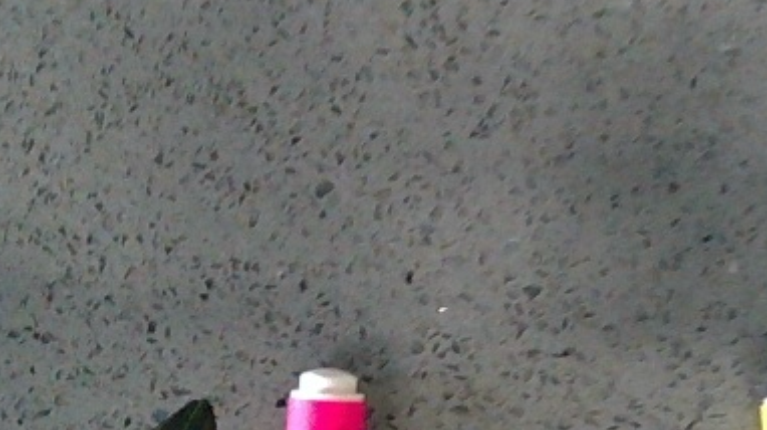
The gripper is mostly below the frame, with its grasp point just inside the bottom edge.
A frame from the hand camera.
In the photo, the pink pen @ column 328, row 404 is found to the left of the gripper.
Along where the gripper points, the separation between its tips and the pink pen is 44 mm.
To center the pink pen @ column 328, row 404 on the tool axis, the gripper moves 35 mm to the left and 35 mm down.
